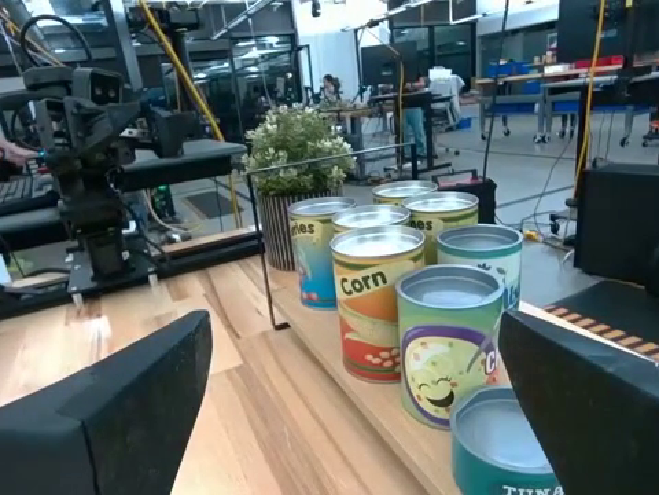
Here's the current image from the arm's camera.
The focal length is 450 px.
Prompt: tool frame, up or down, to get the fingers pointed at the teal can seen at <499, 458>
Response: down

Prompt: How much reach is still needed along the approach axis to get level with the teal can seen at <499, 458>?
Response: around 7.5 centimeters

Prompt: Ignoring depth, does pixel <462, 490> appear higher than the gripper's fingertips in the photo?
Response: no

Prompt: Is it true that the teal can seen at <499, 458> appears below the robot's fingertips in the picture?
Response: yes

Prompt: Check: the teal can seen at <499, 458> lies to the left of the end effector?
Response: no

